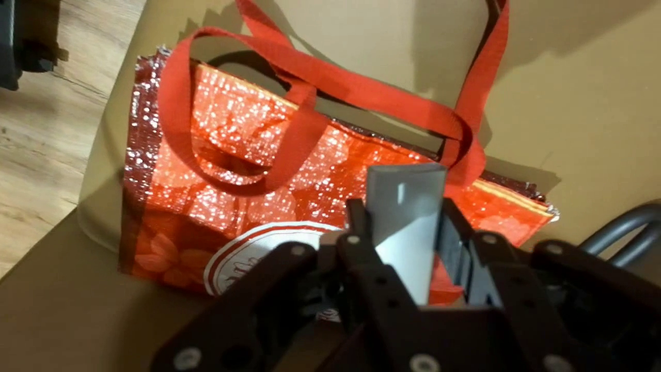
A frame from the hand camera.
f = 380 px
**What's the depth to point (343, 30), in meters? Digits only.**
0.246

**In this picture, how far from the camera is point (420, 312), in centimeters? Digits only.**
8.8

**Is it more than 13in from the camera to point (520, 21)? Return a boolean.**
false

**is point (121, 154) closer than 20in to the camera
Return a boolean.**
true

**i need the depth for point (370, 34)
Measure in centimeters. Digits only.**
24.8

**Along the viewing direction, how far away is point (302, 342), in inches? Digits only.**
14.5

